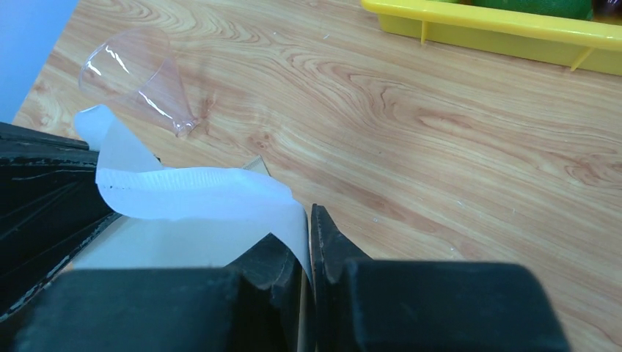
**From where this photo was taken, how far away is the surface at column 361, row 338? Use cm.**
The range from the camera to the surface at column 361, row 338 is 3.0 centimetres.

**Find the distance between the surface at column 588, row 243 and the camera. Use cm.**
The distance from the camera to the surface at column 588, row 243 is 24.2 centimetres.

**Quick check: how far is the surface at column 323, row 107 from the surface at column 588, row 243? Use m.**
As the crow flies, the surface at column 323, row 107 to the surface at column 588, row 243 is 0.253 metres.

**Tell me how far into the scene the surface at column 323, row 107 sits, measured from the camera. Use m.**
Seen from the camera, the surface at column 323, row 107 lies at a depth of 0.332 metres.

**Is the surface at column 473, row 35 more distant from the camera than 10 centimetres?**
yes

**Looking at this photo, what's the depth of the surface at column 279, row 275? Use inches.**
In camera coordinates, the surface at column 279, row 275 has a depth of 2.7 inches.

